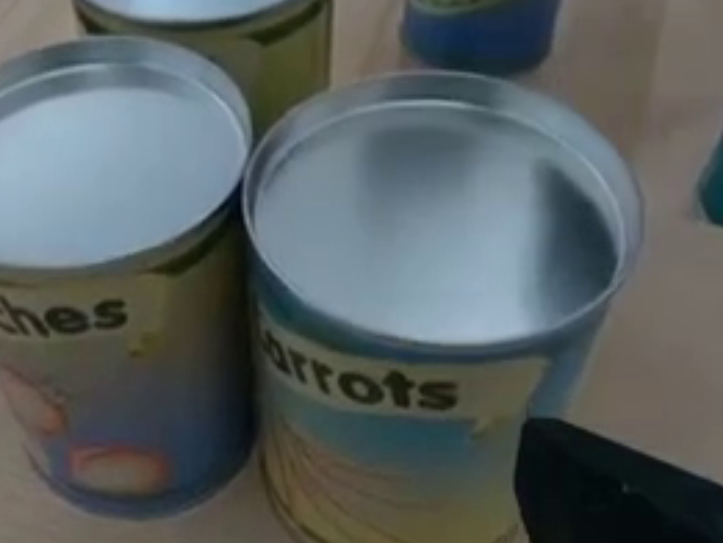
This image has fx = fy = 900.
What's the z-distance of the point at (126, 372) from the camera, in mm?
175mm
i need the depth for the point at (685, 355)
(in mm)
272mm
I'd like the distance from the camera to the point at (156, 67). (in mm)
189mm
distance camera the point at (162, 458)
(in mm)
205mm
